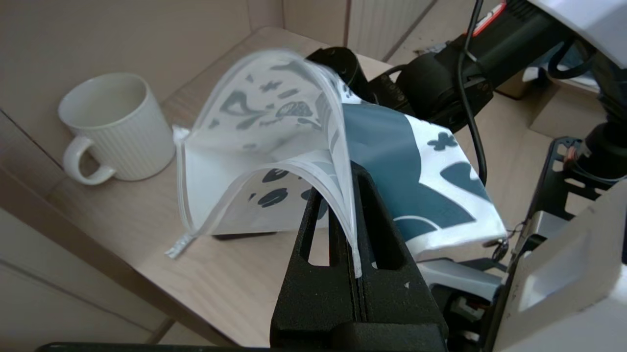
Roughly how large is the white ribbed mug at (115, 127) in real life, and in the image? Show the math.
True size ≈ 13.0 cm
Edges: (110, 73), (121, 179)
Size in pixels = √((121 - 110)² + (179 - 73)²) = 107 px
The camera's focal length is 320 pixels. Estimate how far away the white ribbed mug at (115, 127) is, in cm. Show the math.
Depth = focal length · true size / size in pixels = 320 · 13.0 / 107 = 38.9 cm
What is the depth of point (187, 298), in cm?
31.5
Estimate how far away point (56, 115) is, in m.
0.376
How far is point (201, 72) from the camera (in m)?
0.523
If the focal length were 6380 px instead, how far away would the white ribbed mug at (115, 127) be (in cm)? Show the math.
Depth = focal length · true size / size in pixels = 6380 · 13.0 / 107 = 775.1 cm
